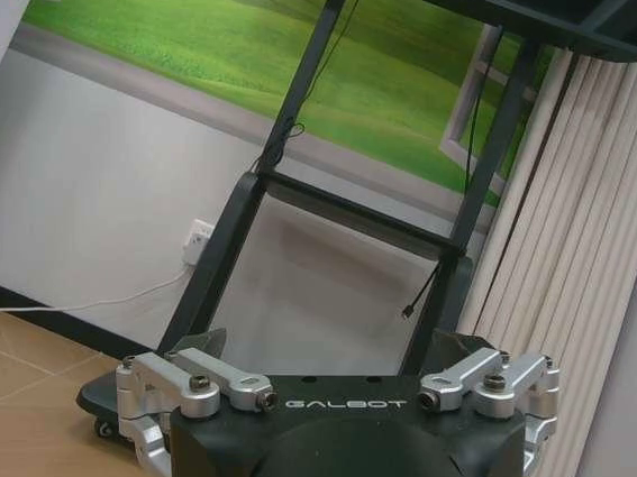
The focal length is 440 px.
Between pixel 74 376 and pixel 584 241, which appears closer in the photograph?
pixel 74 376

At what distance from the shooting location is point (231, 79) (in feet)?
4.05

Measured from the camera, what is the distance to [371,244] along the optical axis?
4.001 ft

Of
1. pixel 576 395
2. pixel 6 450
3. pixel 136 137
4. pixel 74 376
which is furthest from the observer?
pixel 136 137

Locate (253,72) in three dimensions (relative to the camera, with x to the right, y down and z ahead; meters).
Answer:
(-0.185, -0.471, 1.239)

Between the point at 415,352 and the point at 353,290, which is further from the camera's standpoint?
the point at 353,290

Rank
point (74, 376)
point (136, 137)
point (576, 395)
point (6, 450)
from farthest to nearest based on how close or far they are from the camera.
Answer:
1. point (136, 137)
2. point (576, 395)
3. point (74, 376)
4. point (6, 450)

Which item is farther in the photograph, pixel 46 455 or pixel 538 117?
pixel 538 117

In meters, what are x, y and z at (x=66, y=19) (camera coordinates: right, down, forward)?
(-0.722, -0.630, 1.235)

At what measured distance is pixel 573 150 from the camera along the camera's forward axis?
111.0cm

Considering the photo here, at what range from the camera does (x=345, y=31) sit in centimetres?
125.1

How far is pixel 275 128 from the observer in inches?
43.07

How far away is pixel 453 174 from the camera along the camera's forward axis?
123.6 cm

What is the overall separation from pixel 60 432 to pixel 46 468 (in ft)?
0.37

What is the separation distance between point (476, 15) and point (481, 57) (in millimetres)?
212

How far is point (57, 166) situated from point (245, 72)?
591 mm

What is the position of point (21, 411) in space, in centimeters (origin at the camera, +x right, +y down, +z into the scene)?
(-52.8, 30.8, 76.6)

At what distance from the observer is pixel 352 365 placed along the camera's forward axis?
1.20 metres

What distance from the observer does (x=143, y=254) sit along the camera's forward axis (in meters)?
1.20

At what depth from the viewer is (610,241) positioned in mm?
1093

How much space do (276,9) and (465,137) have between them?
0.65 m

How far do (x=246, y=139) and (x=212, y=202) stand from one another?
20.0cm

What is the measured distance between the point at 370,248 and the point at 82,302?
806 millimetres
